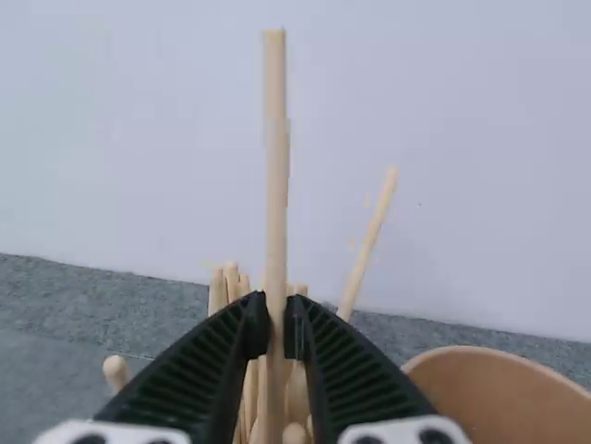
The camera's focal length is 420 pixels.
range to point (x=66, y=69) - 35.7 cm
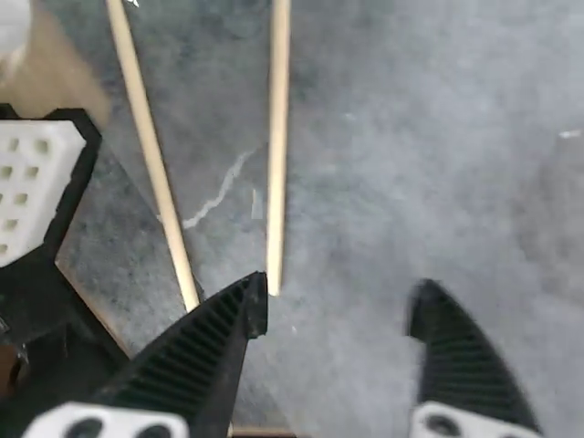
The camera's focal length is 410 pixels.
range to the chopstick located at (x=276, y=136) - 15.4 cm
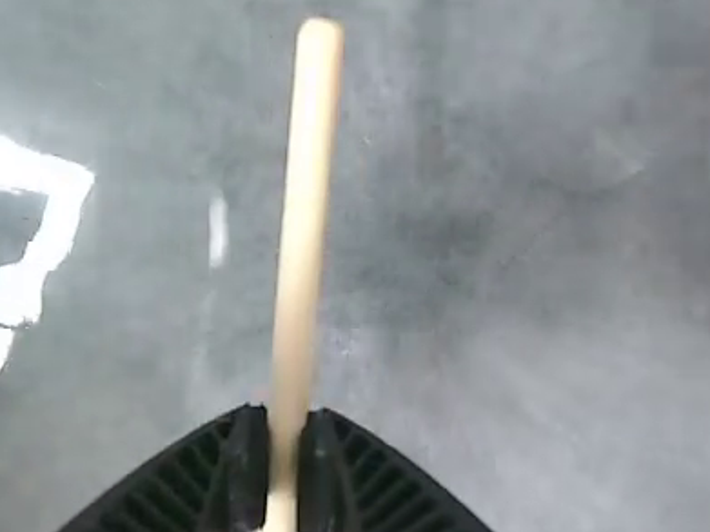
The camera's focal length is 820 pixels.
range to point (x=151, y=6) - 13.6 cm
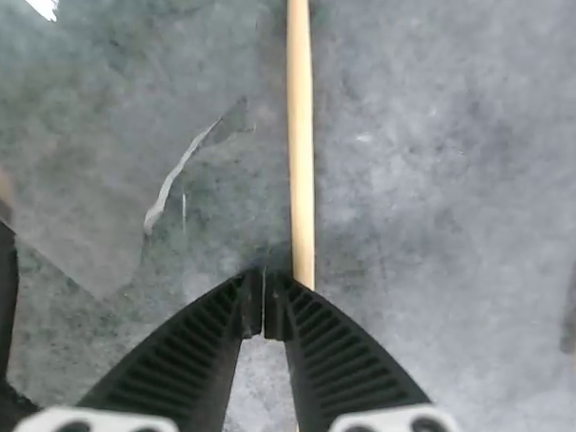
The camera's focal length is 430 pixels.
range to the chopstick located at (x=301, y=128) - 10.1 cm
